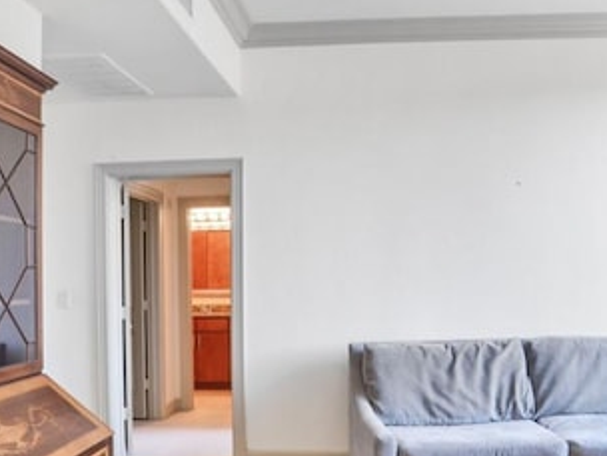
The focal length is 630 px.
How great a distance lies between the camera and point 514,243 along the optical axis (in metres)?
4.01

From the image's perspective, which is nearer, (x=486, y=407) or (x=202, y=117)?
(x=486, y=407)

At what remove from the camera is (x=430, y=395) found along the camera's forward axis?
3588 millimetres

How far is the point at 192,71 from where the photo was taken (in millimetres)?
3764

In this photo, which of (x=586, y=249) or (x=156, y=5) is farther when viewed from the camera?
(x=586, y=249)

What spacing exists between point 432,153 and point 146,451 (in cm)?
300

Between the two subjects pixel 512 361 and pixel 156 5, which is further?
pixel 512 361

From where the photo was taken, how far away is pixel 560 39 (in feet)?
13.3

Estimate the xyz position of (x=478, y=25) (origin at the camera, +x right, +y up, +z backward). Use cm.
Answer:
(113, 129, -407)

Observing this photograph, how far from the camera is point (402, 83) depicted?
415 cm

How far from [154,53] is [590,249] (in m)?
2.88

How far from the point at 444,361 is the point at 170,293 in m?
3.15

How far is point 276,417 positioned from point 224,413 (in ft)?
6.76

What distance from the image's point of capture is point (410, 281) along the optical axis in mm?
4059

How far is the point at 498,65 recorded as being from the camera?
4.10 metres

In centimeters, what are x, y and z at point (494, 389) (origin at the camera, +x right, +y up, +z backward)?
(114, -96, -361)

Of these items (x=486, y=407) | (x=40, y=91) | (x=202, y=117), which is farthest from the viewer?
(x=202, y=117)

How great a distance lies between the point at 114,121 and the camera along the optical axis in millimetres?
4418

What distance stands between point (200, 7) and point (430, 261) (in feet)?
6.64

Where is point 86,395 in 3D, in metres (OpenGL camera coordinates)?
(-1.46, -1.14, -4.30)

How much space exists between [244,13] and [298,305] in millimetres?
1854

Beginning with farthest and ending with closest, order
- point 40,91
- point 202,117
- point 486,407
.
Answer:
1. point 202,117
2. point 486,407
3. point 40,91

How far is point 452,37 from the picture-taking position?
4.11 metres
